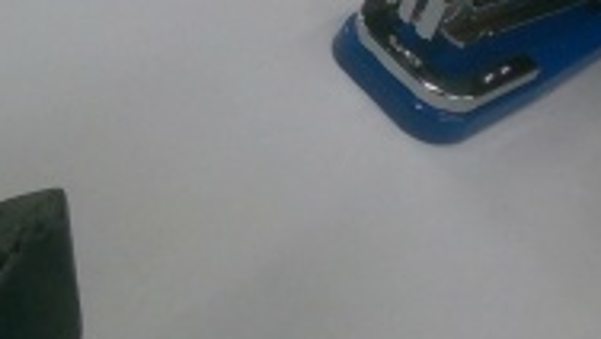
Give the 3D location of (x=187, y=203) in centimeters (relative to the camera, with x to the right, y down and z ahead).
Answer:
(-3.0, 0.9, 18.7)

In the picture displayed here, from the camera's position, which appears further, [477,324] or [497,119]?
[497,119]

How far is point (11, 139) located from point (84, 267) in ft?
0.149

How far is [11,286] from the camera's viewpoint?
3.00 inches

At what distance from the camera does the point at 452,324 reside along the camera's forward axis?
0.179 metres

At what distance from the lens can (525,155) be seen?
22.6 cm

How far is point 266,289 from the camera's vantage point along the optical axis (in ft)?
0.574

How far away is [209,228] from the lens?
0.601ft

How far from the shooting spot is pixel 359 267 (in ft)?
0.606

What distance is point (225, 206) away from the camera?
0.189 m

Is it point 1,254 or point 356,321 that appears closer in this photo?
point 1,254

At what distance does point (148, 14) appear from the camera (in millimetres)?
232

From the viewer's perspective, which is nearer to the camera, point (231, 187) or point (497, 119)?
point (231, 187)

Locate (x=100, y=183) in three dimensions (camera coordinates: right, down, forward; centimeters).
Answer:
(-5.3, 0.4, 18.5)

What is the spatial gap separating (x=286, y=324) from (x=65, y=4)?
0.425 ft

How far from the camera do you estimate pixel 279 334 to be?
0.167 m

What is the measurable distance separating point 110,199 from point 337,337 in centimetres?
6.9

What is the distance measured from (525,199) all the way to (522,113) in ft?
0.128

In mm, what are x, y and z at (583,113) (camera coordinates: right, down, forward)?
(101, -20, 245)

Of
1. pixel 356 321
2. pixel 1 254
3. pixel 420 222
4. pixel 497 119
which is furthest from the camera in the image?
pixel 497 119

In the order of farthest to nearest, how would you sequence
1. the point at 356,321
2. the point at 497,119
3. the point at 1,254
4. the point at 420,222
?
1. the point at 497,119
2. the point at 420,222
3. the point at 356,321
4. the point at 1,254

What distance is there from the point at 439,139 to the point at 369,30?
4.2 cm
